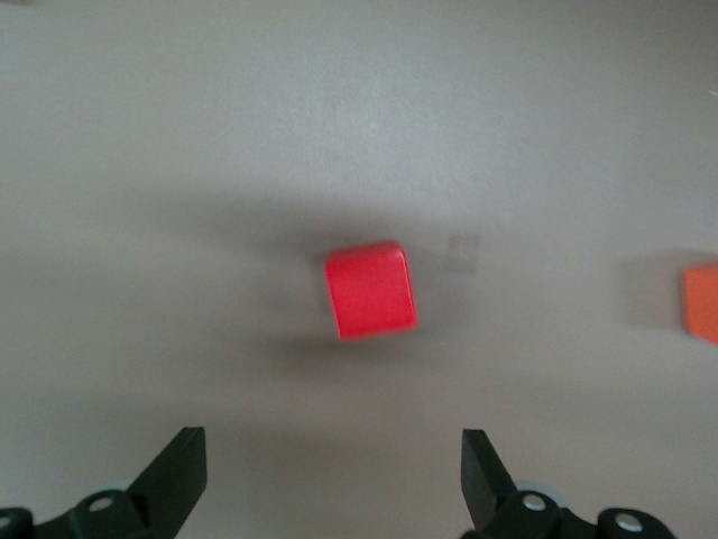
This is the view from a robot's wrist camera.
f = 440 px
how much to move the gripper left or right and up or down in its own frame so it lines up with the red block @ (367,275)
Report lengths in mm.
It's 13 mm to the right and 52 mm up in the gripper's frame.
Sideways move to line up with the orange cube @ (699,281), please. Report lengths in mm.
It comes to 243 mm to the right.
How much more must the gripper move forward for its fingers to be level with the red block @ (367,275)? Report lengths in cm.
Approximately 10.9 cm.
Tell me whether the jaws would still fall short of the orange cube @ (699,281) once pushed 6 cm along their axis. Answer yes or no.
Yes
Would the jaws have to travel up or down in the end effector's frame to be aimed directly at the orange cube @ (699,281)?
Move the gripper up.
